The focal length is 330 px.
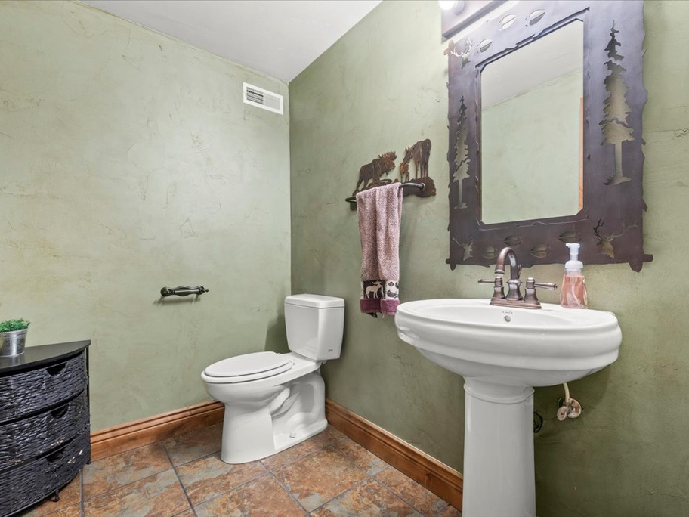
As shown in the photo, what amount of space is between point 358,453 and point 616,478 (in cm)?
110

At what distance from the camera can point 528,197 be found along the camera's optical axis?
113 centimetres

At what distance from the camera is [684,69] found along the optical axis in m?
0.82

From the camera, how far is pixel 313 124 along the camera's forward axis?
2.10 meters

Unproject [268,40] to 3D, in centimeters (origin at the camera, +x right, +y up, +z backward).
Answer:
(-43, 124, -191)

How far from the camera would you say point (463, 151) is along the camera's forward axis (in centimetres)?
130

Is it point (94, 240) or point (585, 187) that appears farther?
point (94, 240)

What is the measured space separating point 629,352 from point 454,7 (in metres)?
1.35

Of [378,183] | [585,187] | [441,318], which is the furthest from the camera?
[378,183]

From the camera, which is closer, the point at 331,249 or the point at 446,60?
the point at 446,60

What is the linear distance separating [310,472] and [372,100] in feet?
5.97

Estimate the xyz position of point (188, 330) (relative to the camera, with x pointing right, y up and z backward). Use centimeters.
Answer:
(-90, -42, -197)

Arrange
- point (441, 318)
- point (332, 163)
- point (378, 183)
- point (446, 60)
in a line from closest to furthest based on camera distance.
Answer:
point (441, 318) → point (446, 60) → point (378, 183) → point (332, 163)

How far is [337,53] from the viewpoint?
1.92 m

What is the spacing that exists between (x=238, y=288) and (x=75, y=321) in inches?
31.4

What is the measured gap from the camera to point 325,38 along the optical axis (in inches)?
74.6

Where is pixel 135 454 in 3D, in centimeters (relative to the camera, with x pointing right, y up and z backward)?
(-106, -100, -173)

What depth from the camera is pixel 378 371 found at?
1.69 metres

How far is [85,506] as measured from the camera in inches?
53.7

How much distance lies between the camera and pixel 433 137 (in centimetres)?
142

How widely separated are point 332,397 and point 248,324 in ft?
2.29

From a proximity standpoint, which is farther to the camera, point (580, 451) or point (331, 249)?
point (331, 249)

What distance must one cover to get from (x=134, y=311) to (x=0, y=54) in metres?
1.28
